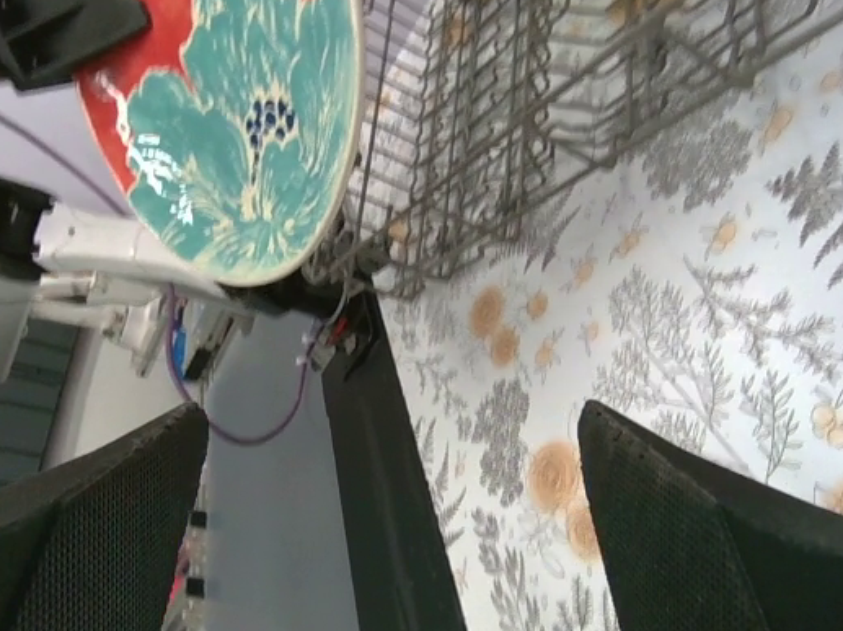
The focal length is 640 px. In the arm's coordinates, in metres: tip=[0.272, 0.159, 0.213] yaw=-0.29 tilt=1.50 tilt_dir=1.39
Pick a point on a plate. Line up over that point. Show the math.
Plate: at (224, 116)
Where the gripper would land: (830, 543)
Error right in the picture ~ -0.099 m
Error up in the picture ~ 0.184 m
Picture right, in the arm's axes = (cos(yaw), sin(yaw)) = (cos(-0.29), sin(-0.29)) = (0.958, -0.286)
Picture up, in the arm's axes = (-sin(yaw), cos(yaw)) = (0.286, 0.958)
Move = error right * picture right + error up * picture up = -0.099 * (0.958, -0.286) + 0.184 * (0.286, 0.958) = (-0.042, 0.205) m
Goal = tip + move = (0.272, 0.159) + (-0.042, 0.205) = (0.230, 0.364) m
Length of the move = sqrt((-0.042)**2 + 0.205**2) = 0.209 m
Lined up before moving (within 0.02 m)? 0.209 >= 0.02, so no
